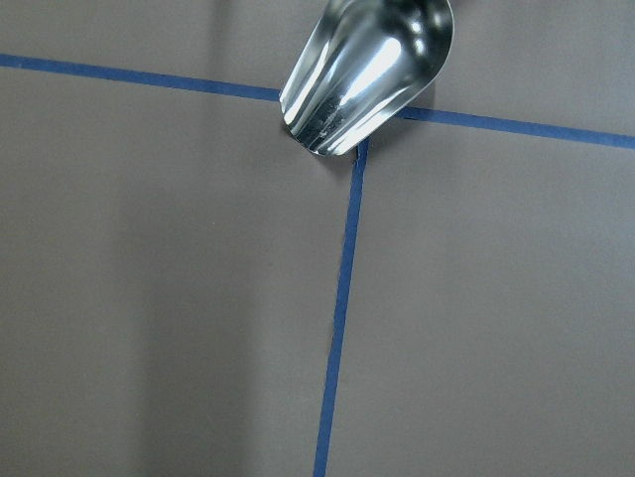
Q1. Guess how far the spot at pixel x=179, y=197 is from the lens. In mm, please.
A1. Approximately 375 millimetres.

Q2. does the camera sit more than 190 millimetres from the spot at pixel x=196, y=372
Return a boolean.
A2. True

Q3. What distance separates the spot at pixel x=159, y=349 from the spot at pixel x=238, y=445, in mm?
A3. It's about 102 millimetres.

